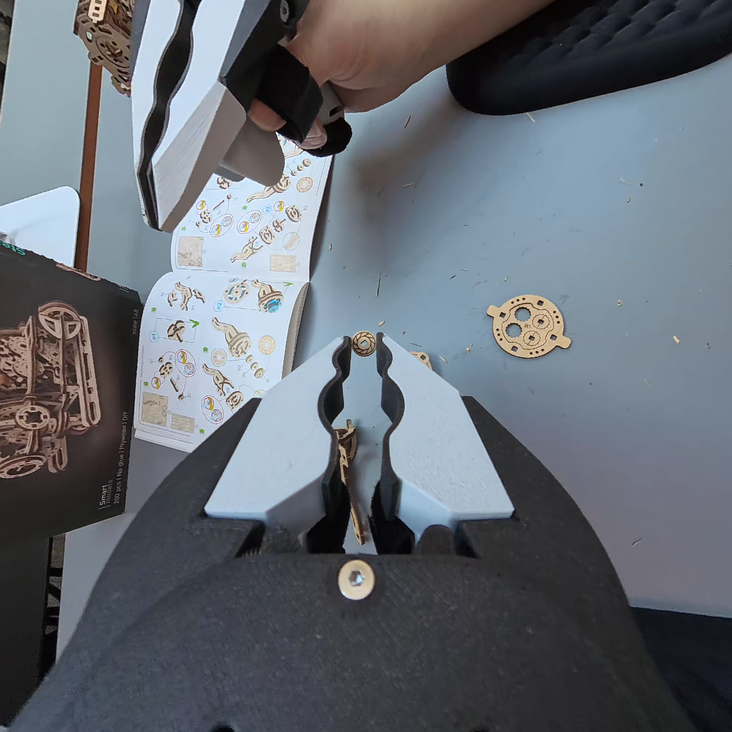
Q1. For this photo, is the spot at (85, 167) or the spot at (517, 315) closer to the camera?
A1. The spot at (517, 315)

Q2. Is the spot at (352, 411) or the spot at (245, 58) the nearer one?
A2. The spot at (245, 58)

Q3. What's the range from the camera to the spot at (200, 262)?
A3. About 27.4 centimeters

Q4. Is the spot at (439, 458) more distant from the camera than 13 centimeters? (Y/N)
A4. N

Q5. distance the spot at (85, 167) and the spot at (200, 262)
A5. About 21.7 centimeters

